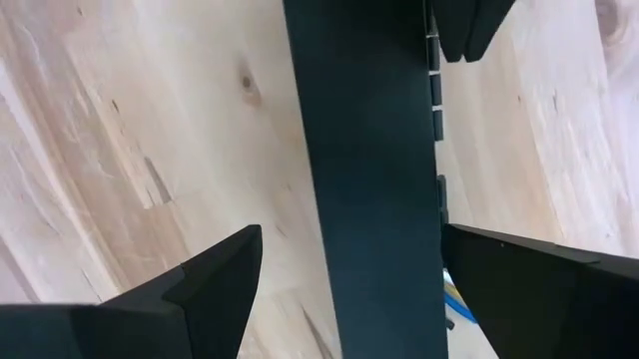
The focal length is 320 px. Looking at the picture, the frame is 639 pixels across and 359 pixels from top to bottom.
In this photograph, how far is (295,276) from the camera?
196 millimetres

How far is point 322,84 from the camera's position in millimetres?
104

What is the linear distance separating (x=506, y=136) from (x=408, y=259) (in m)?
0.105

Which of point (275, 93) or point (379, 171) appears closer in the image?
point (379, 171)

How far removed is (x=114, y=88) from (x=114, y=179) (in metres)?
0.051

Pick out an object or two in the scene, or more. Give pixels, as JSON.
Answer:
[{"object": "black cable tray", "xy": [364, 150]}]

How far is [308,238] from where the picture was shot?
0.191 m

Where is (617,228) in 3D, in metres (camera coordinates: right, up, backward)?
(0.174, -0.028, -0.189)

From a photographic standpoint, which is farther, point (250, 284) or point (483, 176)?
point (483, 176)

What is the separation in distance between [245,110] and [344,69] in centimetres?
9.0

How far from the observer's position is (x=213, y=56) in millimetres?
171

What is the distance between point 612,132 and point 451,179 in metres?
0.091

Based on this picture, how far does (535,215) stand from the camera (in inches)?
7.37

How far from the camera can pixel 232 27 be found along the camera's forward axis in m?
0.168

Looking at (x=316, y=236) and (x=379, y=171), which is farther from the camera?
(x=316, y=236)

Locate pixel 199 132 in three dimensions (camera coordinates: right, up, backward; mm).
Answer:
(-67, 28, -179)

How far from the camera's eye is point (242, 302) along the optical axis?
8.6 cm

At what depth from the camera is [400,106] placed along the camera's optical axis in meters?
0.102
